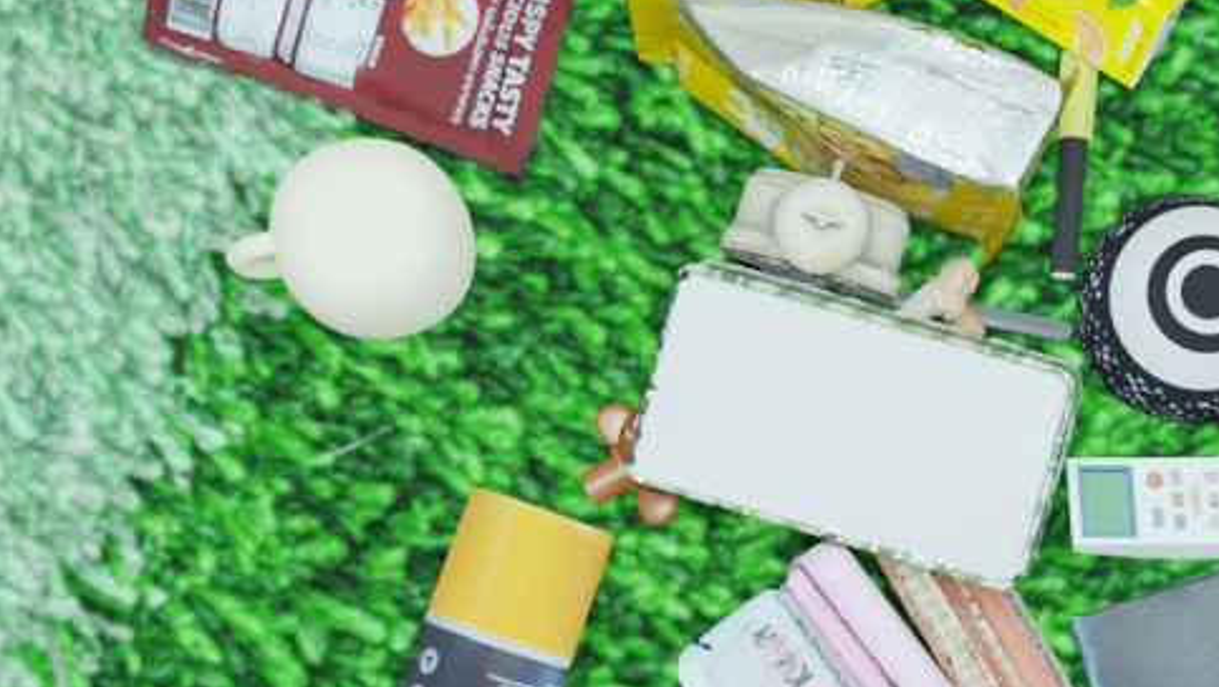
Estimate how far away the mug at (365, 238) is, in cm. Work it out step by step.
Endpoints: (224, 251), (475, 251)
Real size ≈ 12.6 cm
Size in the image = 475 − 224 = 251 px
Focal length ≈ 2320 px
Depth = focal length × real size ÷ size in the image = 2320 × 12.6 ÷ 251 = 116.5 cm
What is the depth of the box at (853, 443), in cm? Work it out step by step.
Endpoints: (653, 363), (1059, 483)
Real size ≈ 20.5 cm
Size in the image = √((1059 − 653)² + (483 − 363)²) = 423 px
Depth = focal length × real size ÷ size in the image = 2320 × 20.5 ÷ 423 = 112.4 cm
